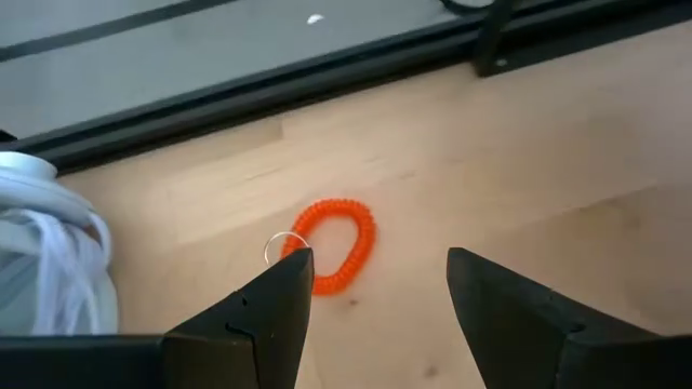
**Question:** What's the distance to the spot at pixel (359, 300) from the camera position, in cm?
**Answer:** 18.3 centimetres.

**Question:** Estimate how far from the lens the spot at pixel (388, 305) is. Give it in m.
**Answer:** 0.182 metres.

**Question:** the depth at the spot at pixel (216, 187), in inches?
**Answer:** 8.1 inches.

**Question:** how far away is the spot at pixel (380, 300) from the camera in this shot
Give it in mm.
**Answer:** 183 millimetres.

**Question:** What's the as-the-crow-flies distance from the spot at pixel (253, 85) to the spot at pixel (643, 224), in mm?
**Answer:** 234 millimetres.

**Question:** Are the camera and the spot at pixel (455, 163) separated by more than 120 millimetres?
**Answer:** Yes.

